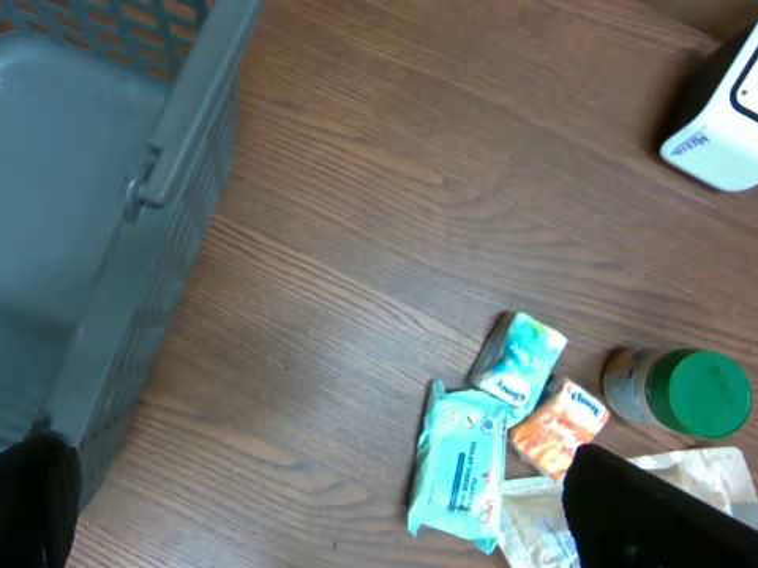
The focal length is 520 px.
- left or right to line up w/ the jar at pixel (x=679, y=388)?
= right
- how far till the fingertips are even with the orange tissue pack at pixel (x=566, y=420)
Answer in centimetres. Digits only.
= 26.3
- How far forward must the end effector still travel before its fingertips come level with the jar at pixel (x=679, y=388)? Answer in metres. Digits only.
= 0.238
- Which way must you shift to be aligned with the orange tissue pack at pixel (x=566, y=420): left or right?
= right
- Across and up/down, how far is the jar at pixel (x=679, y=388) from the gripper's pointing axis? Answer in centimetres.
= 27.1 right and 16.5 down
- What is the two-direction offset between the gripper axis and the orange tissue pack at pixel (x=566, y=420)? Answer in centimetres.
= 20.7 right and 21.6 down
